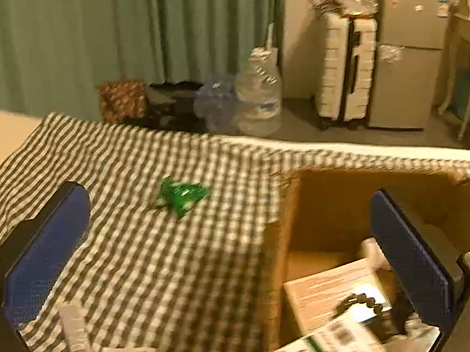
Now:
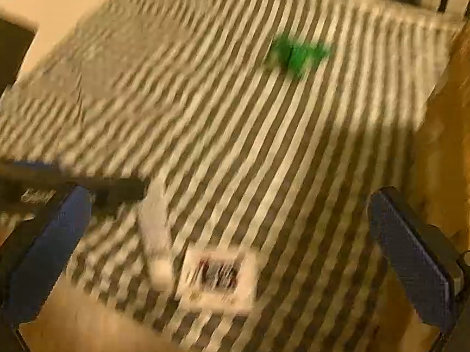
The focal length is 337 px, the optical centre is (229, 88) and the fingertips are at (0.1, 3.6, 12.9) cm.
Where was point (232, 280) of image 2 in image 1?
out of view
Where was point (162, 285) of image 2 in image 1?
out of view
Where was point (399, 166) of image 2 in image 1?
[262, 278]
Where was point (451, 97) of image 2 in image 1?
[279, 225]
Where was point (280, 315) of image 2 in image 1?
out of view
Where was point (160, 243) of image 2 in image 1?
[81, 345]
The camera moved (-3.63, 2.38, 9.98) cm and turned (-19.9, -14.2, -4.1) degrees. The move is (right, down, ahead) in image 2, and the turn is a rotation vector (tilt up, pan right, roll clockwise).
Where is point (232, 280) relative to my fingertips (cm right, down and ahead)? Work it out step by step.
Same point in image 1: out of view, so can't triangulate
Depth ≈ 23.1 cm
Right of the camera ≈ 0.2 cm
Down from the camera ≈ 14.9 cm
From the fingertips = (right, down, depth) - fingertips = (0.2, 14.9, 23.1) - (0.1, 3.6, 12.9) = (0.1, 11.3, 10.2) cm
Would the fingertips close on that exact spot? no
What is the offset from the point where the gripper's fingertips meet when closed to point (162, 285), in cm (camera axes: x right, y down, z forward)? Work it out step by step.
Same point in image 1: out of view, so can't triangulate
Depth ≈ 23.1 cm
Right of the camera ≈ -5.3 cm
Down from the camera ≈ 15.7 cm
From the fingertips = (right, down, depth) - fingertips = (-5.3, 15.7, 23.1) - (0.1, 3.6, 12.9) = (-5.4, 12.1, 10.2) cm
Would the fingertips close on that exact spot? no
